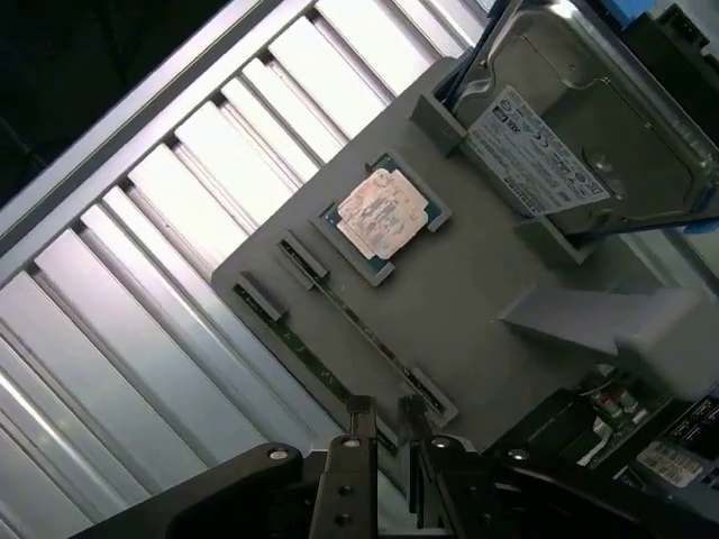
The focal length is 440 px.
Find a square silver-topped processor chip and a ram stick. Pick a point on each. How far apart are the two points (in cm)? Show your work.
Square silver-topped processor chip: pixel (382, 216), depth ~ 25.8 cm
Ram stick: pixel (314, 365), depth ~ 27.2 cm
Gap across the image ~ 9.9 cm
Depth gap = 27.2 - 25.8 = 1.4 cm
Total distance = sqrt(gap across the image**2 + depth gap**2) = sqrt(9.9**2 + 1.4**2) = 10.0 cm
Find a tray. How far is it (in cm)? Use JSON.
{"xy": [484, 282], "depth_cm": 27.2}
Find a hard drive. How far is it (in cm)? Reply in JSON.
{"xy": [583, 135], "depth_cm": 16.2}
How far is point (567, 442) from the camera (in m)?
0.207
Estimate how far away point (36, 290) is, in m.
0.276
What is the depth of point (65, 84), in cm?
105.8
